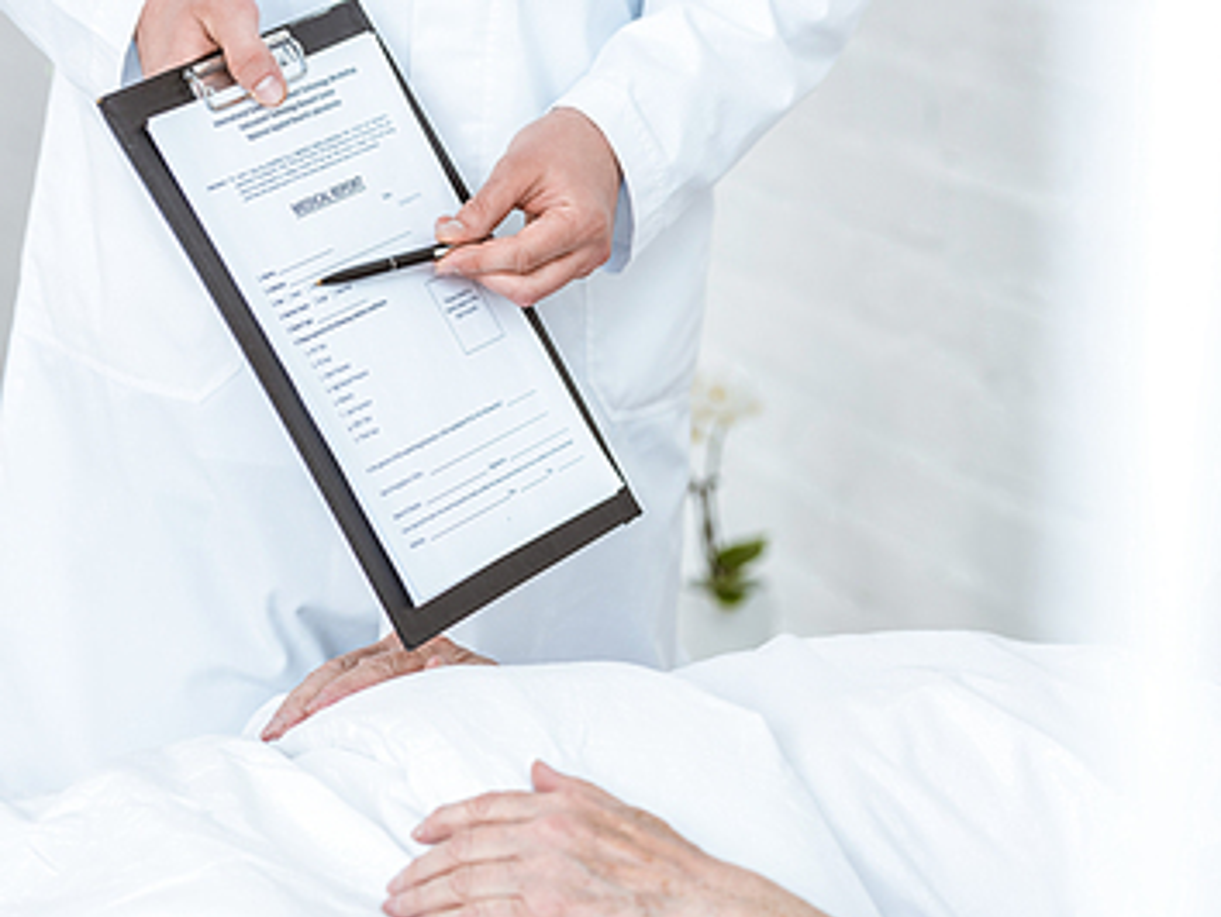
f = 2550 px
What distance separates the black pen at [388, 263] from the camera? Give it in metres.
About 1.35 m.
